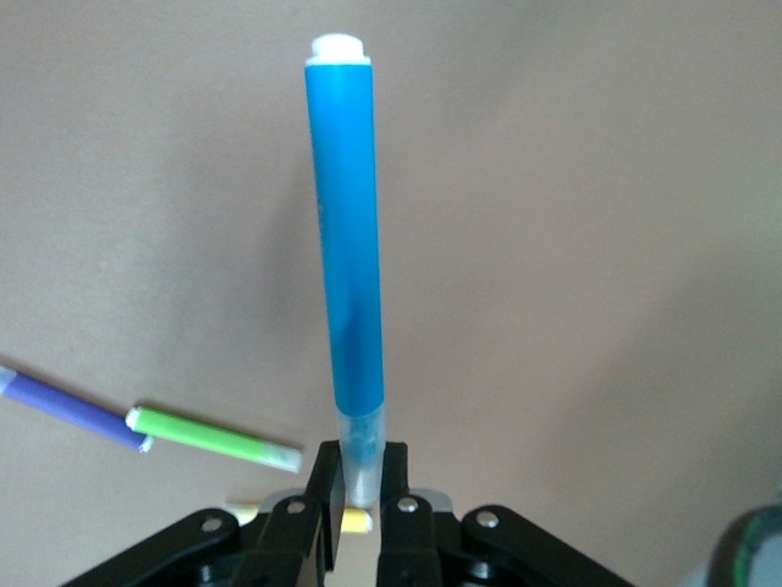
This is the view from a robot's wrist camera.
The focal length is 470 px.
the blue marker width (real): 13 mm.
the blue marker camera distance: 106 mm.
